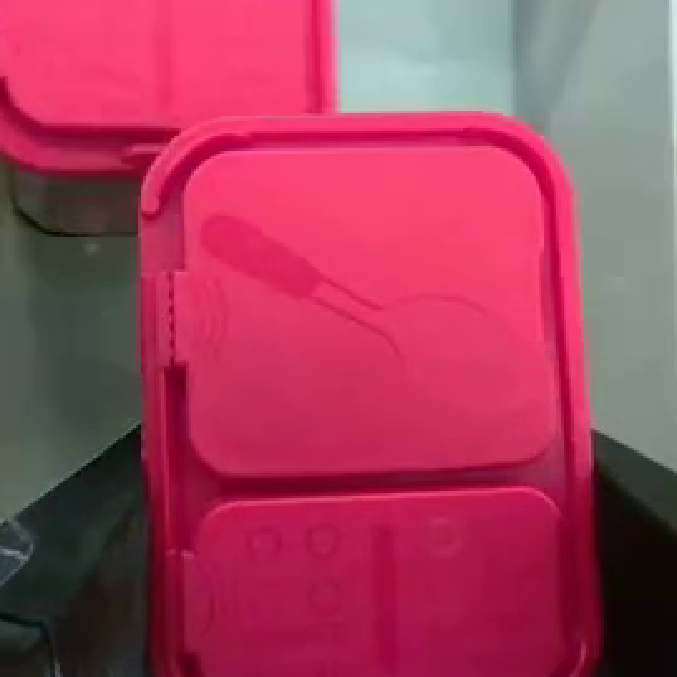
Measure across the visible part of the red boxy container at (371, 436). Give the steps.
Real span: about 4.8 cm
Edge pixels: (147, 438), (587, 419)
Span in pixels = sqrt((587 - 147)^2 + (438 - 419)^2) = 440 px
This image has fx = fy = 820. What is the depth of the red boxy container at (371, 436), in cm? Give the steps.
Depth = focal length * real span / span in pixels = 820 * 4.8 / 440 = 8.9 cm
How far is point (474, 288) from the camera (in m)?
0.089
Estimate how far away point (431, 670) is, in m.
0.086
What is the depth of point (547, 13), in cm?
19.1
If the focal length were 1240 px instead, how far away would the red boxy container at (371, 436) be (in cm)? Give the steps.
Depth = focal length * real span / span in pixels = 1240 * 4.8 / 440 = 13.5 cm
